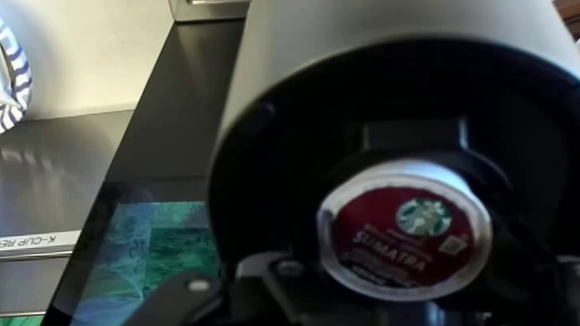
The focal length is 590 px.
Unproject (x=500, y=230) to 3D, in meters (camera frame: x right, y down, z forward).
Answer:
(0.055, 0.018, 0.153)

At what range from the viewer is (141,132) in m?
0.323

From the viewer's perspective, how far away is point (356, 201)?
6.12 inches

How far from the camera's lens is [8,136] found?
521 millimetres

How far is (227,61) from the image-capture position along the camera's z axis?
1.218 feet

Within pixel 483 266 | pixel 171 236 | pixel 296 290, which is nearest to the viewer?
pixel 296 290

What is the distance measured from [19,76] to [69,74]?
0.045 meters

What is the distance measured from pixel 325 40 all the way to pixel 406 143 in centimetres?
3.3

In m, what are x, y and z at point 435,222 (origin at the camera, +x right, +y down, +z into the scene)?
(0.039, 0.016, 0.157)

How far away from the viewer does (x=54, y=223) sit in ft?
1.378

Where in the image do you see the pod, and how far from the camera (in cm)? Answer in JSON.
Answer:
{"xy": [404, 233], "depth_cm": 16.1}

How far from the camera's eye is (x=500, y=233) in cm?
15.3

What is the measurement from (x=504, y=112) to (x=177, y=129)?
0.677ft

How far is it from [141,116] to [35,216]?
15.4 cm

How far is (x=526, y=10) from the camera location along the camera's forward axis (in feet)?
0.511

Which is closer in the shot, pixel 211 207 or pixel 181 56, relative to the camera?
pixel 211 207

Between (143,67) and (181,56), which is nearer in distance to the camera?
(181,56)

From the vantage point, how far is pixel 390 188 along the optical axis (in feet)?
0.497
